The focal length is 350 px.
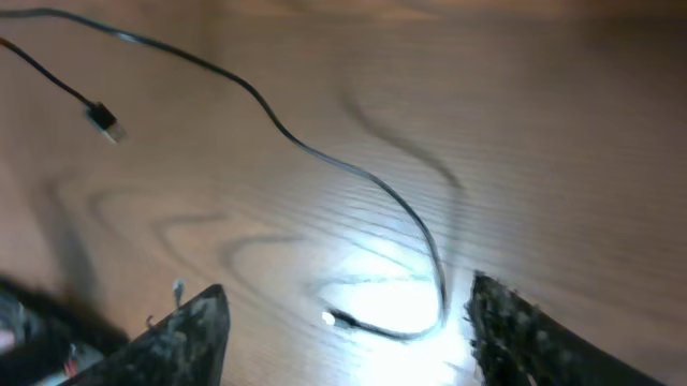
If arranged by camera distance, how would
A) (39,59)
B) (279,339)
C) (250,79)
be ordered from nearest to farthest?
(250,79) < (279,339) < (39,59)

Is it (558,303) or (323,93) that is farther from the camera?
(323,93)

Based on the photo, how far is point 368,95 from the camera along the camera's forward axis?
26.0 centimetres

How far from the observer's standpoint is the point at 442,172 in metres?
0.246

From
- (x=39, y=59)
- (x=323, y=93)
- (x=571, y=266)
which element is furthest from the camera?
(x=39, y=59)

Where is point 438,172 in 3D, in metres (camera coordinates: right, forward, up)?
(0.070, 0.248, 0.014)

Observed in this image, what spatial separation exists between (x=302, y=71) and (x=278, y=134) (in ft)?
0.182

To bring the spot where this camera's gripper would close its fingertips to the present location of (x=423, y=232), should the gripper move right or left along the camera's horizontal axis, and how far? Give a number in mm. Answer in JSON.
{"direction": "right", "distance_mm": 62}

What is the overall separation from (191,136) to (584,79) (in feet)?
1.041

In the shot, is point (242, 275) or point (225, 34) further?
point (242, 275)

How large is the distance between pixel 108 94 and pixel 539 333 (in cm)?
44.3

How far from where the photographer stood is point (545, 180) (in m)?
0.221

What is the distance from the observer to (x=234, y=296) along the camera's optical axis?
346 mm

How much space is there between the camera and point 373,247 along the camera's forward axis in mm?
277

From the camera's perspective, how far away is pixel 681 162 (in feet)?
0.634

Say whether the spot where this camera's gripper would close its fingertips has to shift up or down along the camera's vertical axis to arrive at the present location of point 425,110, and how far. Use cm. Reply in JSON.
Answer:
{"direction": "up", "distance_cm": 9.1}

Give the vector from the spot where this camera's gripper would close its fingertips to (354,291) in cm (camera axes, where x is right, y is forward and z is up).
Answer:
(1.2, 19.5, -4.8)

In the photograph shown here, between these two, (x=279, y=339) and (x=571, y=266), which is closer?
(x=571, y=266)

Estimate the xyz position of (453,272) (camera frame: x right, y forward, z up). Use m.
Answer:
(0.083, 0.254, -0.060)

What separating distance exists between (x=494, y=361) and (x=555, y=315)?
0.183 meters

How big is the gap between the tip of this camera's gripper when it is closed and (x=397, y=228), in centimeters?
17.7

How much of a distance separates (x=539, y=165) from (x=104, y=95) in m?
0.424

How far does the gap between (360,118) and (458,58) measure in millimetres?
80

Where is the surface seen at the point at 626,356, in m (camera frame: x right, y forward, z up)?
(0.180, 0.218, -0.104)

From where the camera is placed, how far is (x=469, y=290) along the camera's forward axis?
0.251m

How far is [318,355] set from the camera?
1.032 feet

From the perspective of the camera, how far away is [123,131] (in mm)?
373
